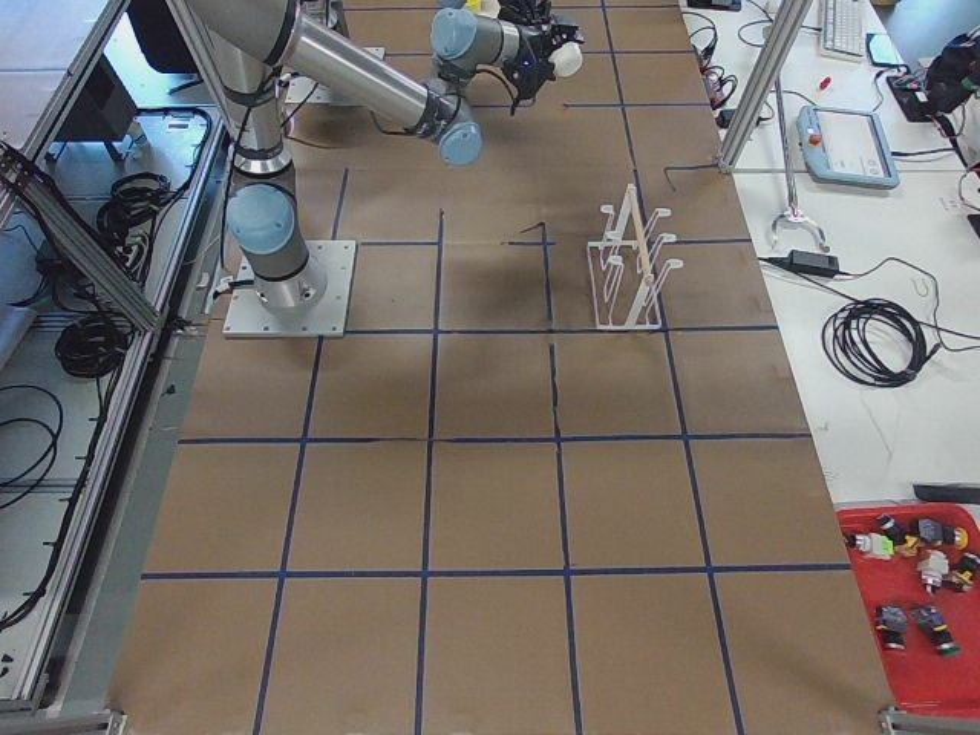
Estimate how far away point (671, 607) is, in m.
0.917
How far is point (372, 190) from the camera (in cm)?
139.1
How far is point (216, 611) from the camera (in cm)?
92.0
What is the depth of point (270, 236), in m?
1.024
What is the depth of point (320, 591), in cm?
93.4
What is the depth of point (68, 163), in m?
2.408
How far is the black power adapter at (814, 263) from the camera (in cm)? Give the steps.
Opposite edges: (789, 259), (838, 267)
Actual size ≈ 11.3 cm
Apparent size = √((838 − 789)² + (267 − 259)²) = 50 px
Focal length ≈ 570 px
Depth = focal length × actual size / apparent size = 570 × 11.3 / 50 = 128.8 cm
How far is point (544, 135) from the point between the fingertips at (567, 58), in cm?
34.3
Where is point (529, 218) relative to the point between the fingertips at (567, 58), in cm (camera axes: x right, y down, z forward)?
-6.4, 27.6, 19.4
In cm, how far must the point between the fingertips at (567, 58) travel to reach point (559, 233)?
35.8
